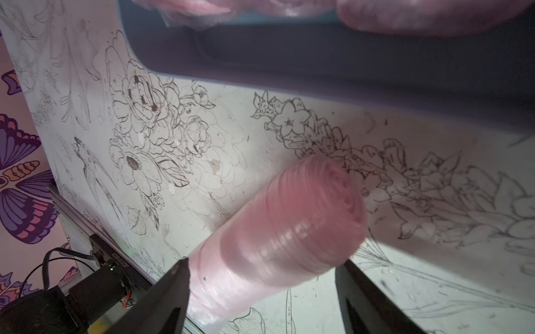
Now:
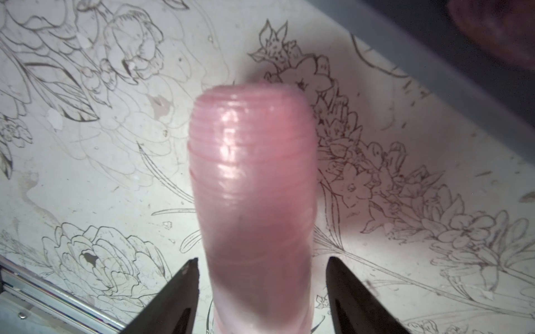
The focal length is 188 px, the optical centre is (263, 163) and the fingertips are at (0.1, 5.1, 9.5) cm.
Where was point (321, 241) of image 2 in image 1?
[361, 254]
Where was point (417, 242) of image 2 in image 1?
[480, 242]
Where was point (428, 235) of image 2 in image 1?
[490, 231]
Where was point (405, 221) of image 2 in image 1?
[445, 218]
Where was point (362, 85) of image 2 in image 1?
[332, 106]
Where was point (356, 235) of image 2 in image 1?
[395, 243]
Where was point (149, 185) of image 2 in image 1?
[220, 221]
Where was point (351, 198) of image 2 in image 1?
[370, 203]
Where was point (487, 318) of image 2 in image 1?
out of view
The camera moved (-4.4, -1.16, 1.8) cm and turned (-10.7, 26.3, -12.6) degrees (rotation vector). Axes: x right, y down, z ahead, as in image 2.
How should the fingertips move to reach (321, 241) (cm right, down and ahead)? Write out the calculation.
In image 1: (361, 254)
Lens distortion: small
With the camera's turn undone = (361, 254) rotated by (10.7, -26.3, 12.6) degrees = (250, 215)
Parallax in x = 250 - 321 = -71 px
Pixels from centre = 250 - 263 = -13 px
Depth = (focal length * move right - pixels from centre * move ahead) / parallax = (188 * (-4.4) - (-13) * 1.8) / (-71) = (-827.2 - (-23.4)) / (-71) = -803.8 / (-71) = 11.3 cm
Right of the camera ≈ 3.5 cm
Down from the camera ≈ 4.4 cm
From the fingertips = (right, down, depth) - fingertips = (3.5, 4.4, 11.3) - (0.1, 5.1, 9.5) = (3.4, -0.7, 1.8) cm
Between the fingers? no
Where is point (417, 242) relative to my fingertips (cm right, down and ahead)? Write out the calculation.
In image 1: (480, 242)
Lens distortion: small
With the camera's turn undone = (480, 242) rotated by (10.7, -26.3, 12.6) degrees = (326, 211)
Parallax in x = 326 - 417 = -91 px
Pixels from centre = 326 - 263 = 63 px
Depth = (focal length * move right - pixels from centre * move ahead) / parallax = (188 * (-4.4) - 63 * 1.8) / (-91) = (-827.2 - 113.4) / (-91) = -940.6 / (-91) = 10.3 cm
Right of the camera ≈ 8.5 cm
Down from the camera ≈ 4.0 cm
From the fingertips = (right, down, depth) - fingertips = (8.5, 4.0, 10.3) - (0.1, 5.1, 9.5) = (8.4, -1.1, 0.8) cm
Between the fingers? no
